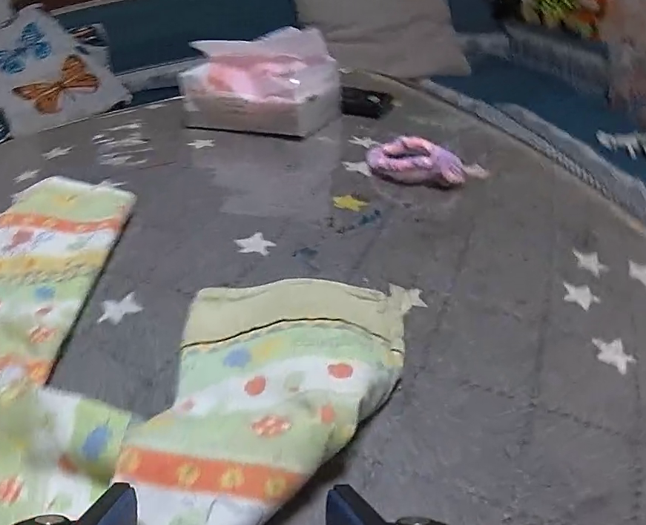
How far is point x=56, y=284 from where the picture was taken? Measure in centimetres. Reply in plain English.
That's 28.1 centimeters.
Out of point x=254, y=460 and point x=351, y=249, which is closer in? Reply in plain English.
Point x=254, y=460 sits closer.
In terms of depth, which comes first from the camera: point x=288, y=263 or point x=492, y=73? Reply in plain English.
It looks like point x=288, y=263 is nearer.
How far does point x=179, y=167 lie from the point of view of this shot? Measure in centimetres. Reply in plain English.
Estimated at 42.4 centimeters.
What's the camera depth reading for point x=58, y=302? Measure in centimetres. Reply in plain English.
That's 26.9 centimeters.
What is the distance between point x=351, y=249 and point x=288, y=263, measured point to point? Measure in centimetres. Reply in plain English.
Best guess: 3.8 centimeters.
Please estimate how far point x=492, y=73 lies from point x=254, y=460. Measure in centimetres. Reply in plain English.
Roughly 206.2 centimeters.
